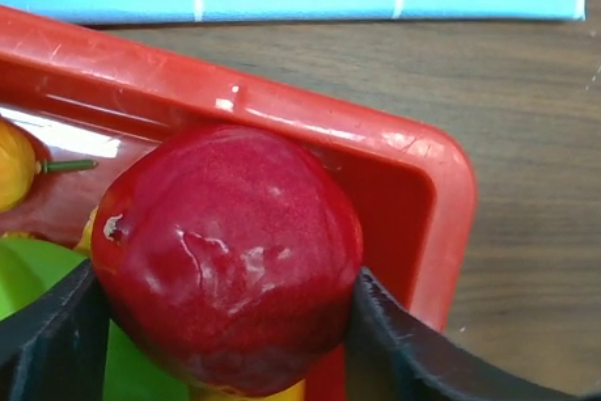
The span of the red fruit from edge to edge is 6.2 centimeters.
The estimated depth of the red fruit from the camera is 11.2 centimeters.
